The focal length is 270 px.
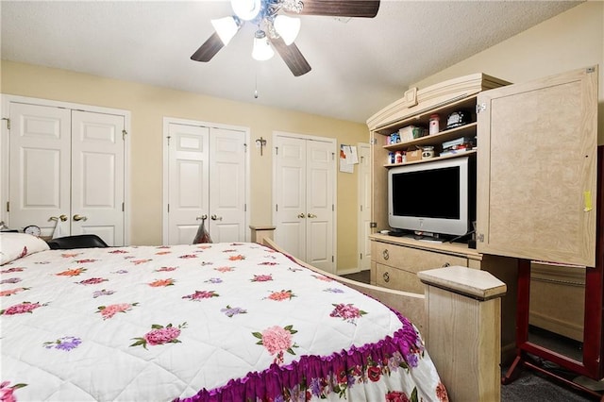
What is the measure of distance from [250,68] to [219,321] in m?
2.53

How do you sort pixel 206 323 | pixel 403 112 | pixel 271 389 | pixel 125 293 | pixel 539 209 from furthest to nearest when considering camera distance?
pixel 403 112
pixel 539 209
pixel 125 293
pixel 206 323
pixel 271 389

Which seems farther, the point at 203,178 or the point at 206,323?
the point at 203,178

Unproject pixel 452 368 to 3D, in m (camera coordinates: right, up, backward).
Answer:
(0.45, -0.50, -0.81)

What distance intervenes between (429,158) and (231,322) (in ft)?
7.37

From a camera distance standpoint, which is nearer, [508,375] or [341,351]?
[341,351]

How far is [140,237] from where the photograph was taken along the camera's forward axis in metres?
3.05

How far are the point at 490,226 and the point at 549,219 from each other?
0.30 meters

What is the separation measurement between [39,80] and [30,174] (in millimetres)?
916

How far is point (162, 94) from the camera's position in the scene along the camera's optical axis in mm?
3156

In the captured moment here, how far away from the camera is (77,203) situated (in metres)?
2.80

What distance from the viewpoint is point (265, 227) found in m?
2.60

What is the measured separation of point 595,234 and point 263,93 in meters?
3.13

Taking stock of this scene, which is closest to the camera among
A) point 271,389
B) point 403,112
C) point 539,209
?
point 271,389

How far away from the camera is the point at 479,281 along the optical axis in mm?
762

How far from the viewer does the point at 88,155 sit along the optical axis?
285 cm

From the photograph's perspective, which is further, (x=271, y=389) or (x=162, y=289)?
(x=162, y=289)

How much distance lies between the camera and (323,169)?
4.18 m

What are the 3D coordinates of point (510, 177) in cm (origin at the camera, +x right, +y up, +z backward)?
(133, 15, -173)

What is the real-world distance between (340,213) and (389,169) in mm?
1564

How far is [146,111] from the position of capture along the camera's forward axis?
121 inches

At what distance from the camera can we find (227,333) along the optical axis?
2.39 ft

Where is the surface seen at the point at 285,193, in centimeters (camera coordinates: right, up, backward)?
(-24, 10, -391)
